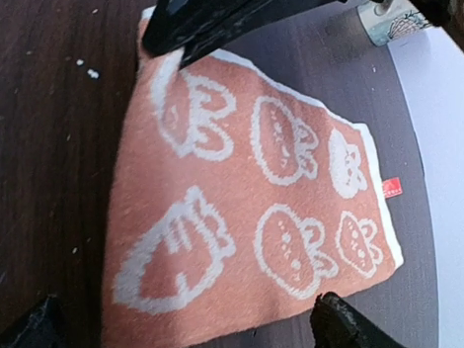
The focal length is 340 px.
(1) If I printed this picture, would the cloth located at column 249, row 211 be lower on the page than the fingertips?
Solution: No.
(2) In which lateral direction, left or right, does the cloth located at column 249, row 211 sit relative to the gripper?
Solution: Right, as far as I can tell.
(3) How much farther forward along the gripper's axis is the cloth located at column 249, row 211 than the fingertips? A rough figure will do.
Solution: 6 cm more.
